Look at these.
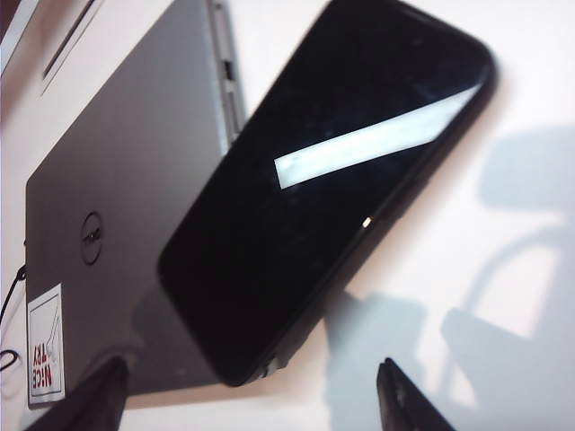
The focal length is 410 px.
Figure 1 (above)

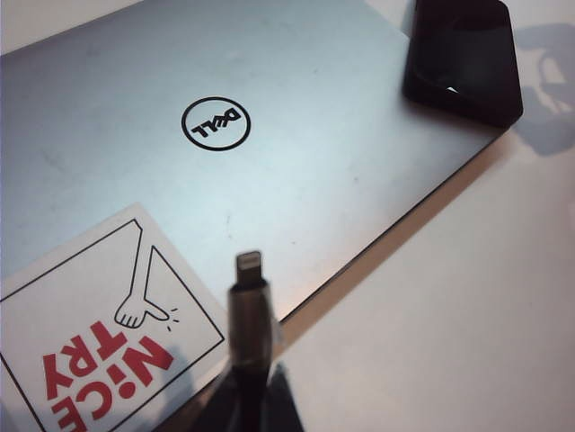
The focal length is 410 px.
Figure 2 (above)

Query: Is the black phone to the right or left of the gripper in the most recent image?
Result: right
